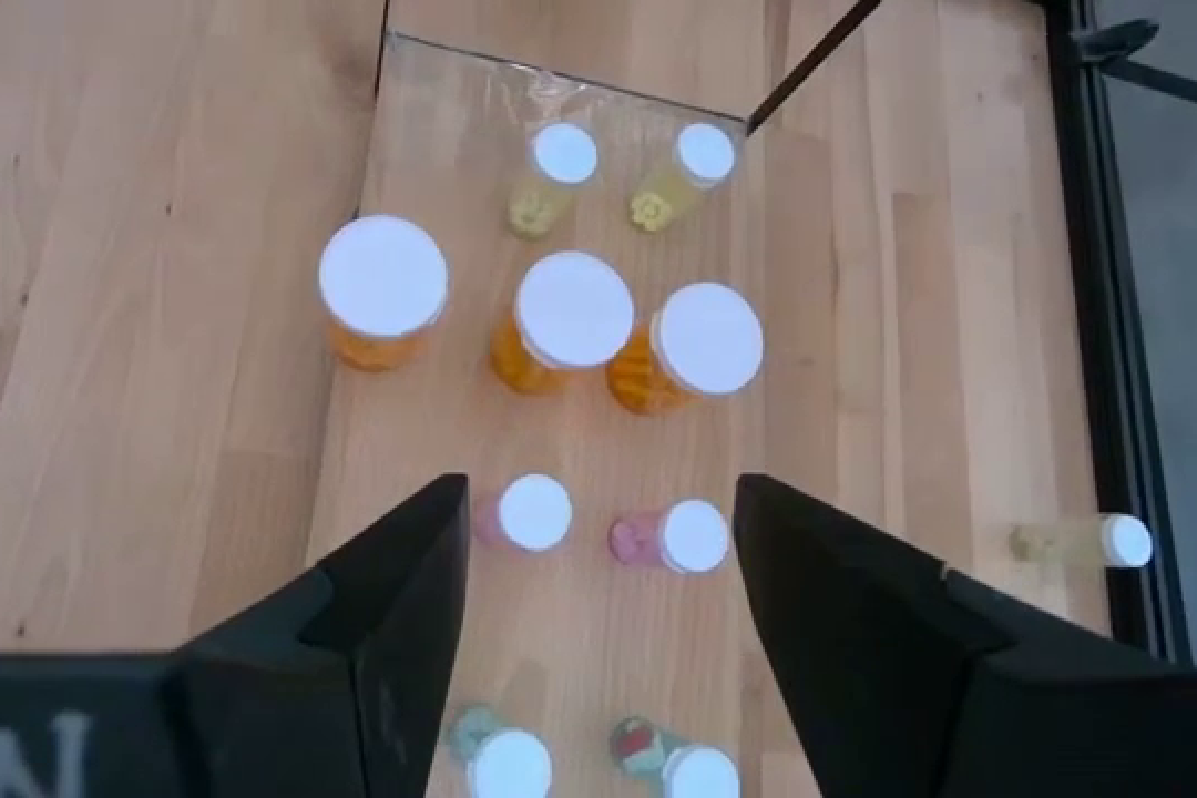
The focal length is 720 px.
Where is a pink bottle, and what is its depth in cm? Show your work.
Position in the image: (670, 539)
Endpoints: (669, 508), (669, 568)
Size in pixels = 568 - 508 = 60 px
True size: about 2.2 cm
Depth = focal length * true size / size in pixels = 720 * 2.2 / 60 = 26.4 cm
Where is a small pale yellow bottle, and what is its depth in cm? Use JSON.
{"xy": [699, 162], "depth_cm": 30.6}
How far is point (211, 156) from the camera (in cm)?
36.2
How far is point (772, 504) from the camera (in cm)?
9.6
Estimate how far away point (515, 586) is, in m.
0.31
